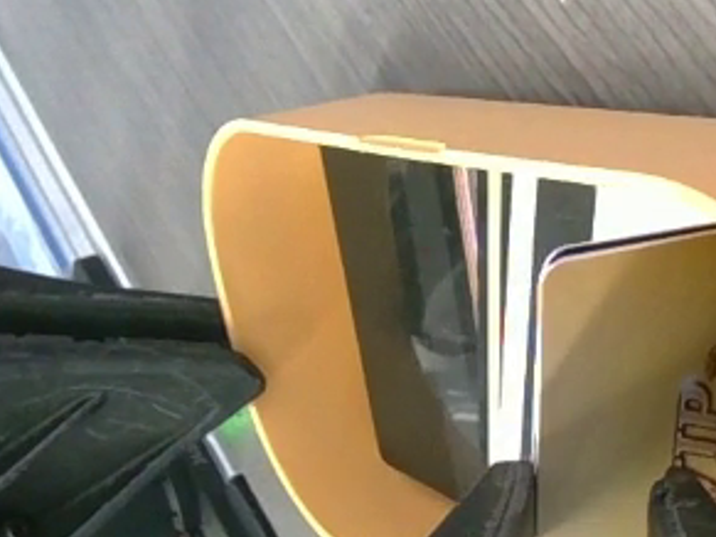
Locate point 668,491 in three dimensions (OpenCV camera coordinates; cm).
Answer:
(3.7, 2.7, 12.3)

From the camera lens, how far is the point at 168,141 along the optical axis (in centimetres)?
40.0

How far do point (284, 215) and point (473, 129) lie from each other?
8.3cm

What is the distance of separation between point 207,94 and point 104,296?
100mm

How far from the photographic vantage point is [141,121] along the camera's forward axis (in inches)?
16.45

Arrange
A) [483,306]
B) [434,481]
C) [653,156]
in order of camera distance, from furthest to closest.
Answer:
[434,481]
[483,306]
[653,156]

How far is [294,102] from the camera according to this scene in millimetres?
307

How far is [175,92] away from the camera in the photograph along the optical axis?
0.380m

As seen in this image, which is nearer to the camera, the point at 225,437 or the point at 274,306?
the point at 274,306

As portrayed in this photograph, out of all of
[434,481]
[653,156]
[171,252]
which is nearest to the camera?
[653,156]

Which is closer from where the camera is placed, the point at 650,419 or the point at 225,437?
the point at 650,419

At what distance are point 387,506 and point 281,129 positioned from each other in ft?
0.325

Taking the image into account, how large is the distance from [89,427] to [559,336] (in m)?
0.168

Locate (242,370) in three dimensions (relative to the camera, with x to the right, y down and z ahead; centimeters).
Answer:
(-2.6, 2.5, 26.6)

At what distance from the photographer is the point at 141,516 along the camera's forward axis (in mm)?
461

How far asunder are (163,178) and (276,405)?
6.54 inches

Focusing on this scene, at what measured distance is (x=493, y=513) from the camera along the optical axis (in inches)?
4.66

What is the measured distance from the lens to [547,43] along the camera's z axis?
0.206 metres

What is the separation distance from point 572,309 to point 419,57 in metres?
0.128

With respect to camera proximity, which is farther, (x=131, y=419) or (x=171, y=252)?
(x=171, y=252)

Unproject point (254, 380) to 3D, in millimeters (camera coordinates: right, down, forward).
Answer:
(-23, 27, 267)

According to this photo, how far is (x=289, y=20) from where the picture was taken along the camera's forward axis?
296mm

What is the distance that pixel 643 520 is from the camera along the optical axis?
0.147m
